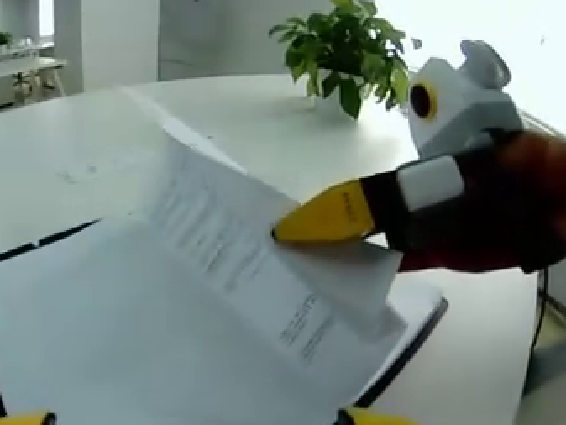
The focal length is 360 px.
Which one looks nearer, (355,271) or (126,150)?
(355,271)

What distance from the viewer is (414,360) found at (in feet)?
0.882

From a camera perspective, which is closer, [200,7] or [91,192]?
[91,192]

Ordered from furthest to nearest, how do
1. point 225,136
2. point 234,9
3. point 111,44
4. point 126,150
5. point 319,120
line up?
1. point 234,9
2. point 111,44
3. point 319,120
4. point 225,136
5. point 126,150

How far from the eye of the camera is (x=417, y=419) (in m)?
0.219

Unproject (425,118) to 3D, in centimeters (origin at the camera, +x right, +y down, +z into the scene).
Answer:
(9.9, -6.4, 22.1)

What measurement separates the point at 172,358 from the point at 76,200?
27.1 centimetres

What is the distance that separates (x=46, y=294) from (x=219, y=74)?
3240mm

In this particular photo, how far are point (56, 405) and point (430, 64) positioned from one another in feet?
1.086

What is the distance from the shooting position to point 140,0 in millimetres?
2398

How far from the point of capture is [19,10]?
467.7cm

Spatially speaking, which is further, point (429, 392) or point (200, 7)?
point (200, 7)

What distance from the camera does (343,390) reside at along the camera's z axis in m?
0.224

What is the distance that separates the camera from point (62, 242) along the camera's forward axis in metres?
0.307

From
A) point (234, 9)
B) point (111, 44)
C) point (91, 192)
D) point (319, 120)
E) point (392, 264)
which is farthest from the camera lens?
point (234, 9)

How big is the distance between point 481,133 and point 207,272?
0.242m

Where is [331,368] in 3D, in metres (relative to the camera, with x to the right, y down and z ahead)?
(0.039, 0.109, 0.236)

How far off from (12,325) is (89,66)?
9.035ft

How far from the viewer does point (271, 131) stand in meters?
0.730

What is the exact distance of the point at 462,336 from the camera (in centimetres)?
30.4

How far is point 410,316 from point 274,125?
57.3cm

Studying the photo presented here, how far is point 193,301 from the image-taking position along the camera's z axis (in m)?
0.271

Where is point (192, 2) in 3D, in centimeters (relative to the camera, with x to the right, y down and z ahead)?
(-74.7, -208.5, 296.2)
